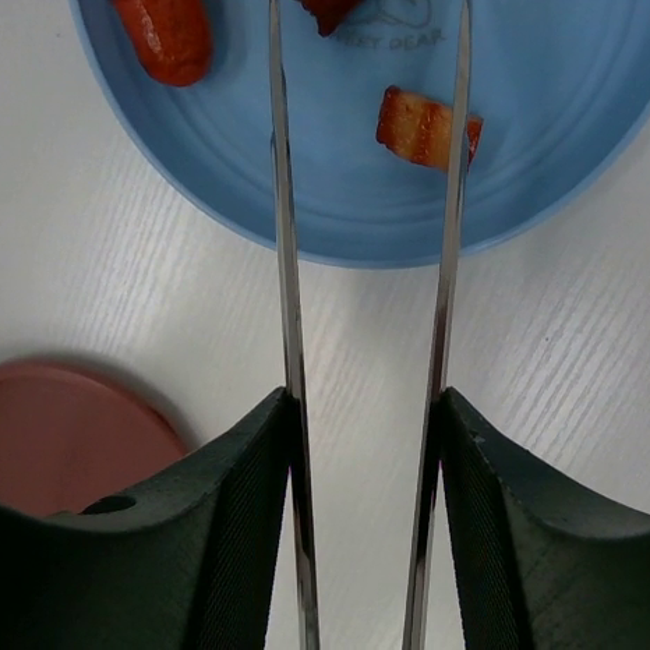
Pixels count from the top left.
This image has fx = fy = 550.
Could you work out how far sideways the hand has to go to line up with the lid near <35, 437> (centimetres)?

14.9 centimetres left, approximately.

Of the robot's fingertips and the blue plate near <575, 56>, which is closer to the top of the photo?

The blue plate near <575, 56> is closer to the top edge than the robot's fingertips.

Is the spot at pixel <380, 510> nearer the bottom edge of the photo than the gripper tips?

Yes.

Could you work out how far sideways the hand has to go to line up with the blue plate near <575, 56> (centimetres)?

7.2 centimetres right, approximately.

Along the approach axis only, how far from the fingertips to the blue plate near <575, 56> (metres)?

Something like 0.108 metres.

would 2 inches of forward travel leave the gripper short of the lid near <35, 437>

No

